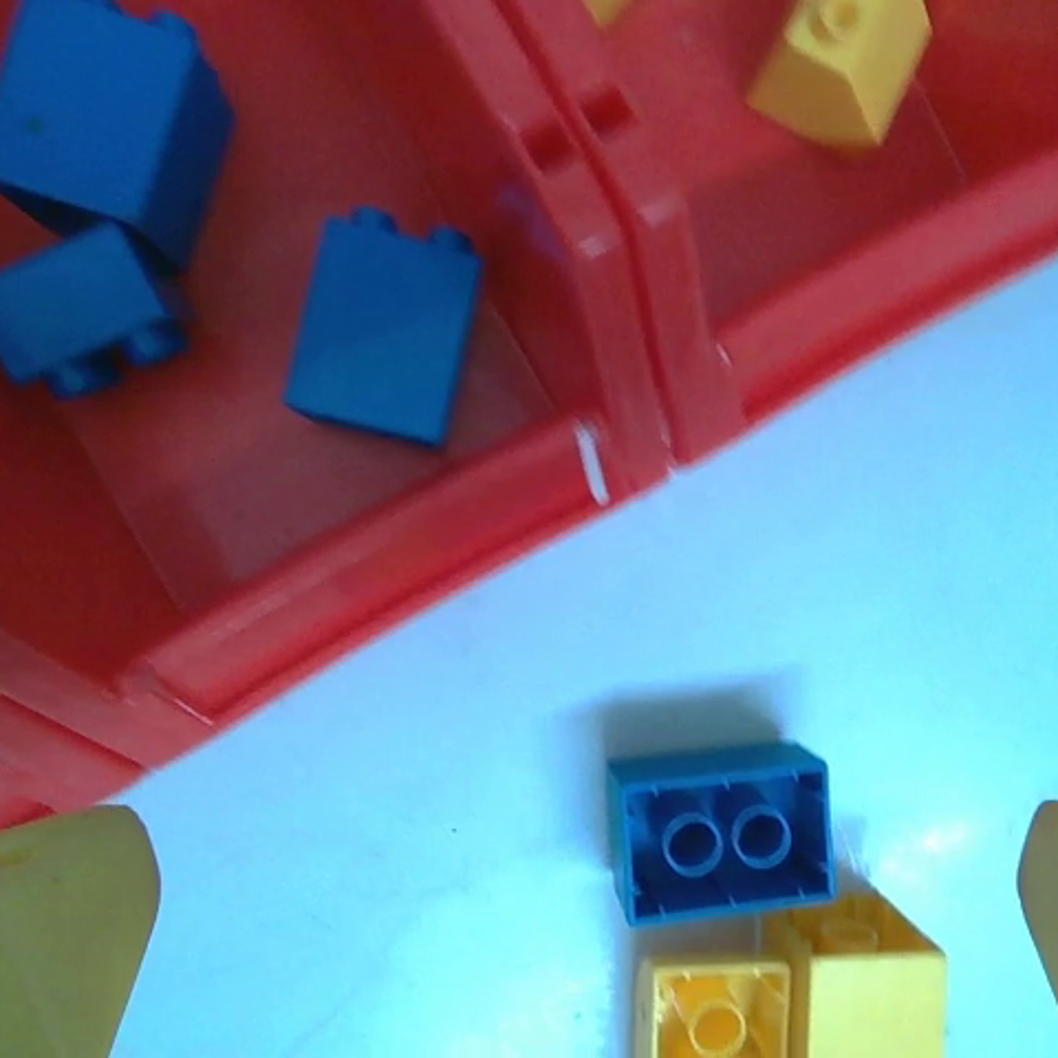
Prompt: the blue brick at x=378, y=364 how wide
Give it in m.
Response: Approximately 0.031 m

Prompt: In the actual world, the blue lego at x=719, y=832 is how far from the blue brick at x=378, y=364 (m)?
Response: Approximately 0.125 m

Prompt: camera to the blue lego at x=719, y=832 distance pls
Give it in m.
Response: Approximately 0.194 m

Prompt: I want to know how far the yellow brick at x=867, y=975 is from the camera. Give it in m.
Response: Approximately 0.186 m

